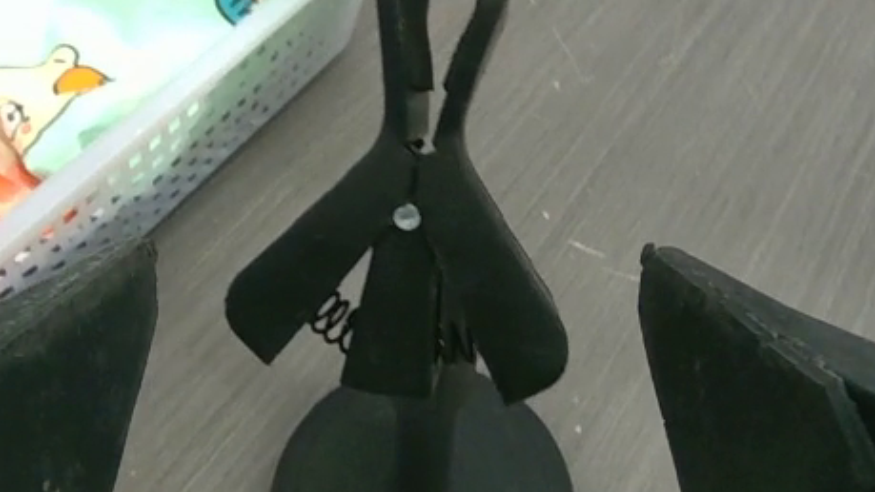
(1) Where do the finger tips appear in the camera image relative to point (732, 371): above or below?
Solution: Above.
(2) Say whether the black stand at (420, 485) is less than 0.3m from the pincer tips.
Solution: Yep.
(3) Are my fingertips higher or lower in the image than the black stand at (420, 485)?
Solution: Higher.
